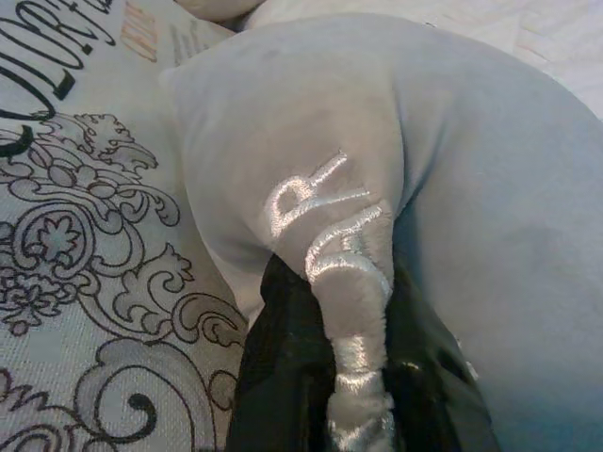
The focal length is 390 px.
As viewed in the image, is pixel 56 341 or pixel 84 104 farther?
pixel 84 104

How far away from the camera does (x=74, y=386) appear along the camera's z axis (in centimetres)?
13.2

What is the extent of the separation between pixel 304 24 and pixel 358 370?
14.4 centimetres

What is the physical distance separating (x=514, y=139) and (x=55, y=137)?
0.224 metres

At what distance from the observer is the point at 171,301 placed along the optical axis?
183 millimetres

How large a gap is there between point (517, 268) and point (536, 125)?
2.13 inches

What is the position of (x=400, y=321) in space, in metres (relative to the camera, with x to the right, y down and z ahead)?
(0.016, 0.015, 0.062)

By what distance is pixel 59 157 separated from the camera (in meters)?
0.201

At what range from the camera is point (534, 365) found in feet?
0.274

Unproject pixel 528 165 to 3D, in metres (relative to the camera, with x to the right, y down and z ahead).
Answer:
(0.065, -0.018, 0.110)

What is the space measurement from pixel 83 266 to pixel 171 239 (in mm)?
53

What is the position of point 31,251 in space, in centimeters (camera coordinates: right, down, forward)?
(-11.0, 1.0, 15.4)

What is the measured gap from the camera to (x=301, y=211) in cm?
7.7

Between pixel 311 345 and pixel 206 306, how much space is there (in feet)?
0.470

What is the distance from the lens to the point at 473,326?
0.092 metres

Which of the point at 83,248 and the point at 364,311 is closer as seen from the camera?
the point at 364,311

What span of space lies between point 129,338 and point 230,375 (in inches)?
1.83

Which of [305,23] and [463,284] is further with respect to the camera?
[305,23]

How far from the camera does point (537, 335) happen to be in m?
0.086

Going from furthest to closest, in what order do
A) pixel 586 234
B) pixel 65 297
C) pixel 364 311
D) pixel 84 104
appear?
pixel 84 104
pixel 65 297
pixel 586 234
pixel 364 311

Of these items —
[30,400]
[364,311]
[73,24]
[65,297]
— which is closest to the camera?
[364,311]

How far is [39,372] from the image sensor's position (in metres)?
0.129

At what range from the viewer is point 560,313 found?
0.087m
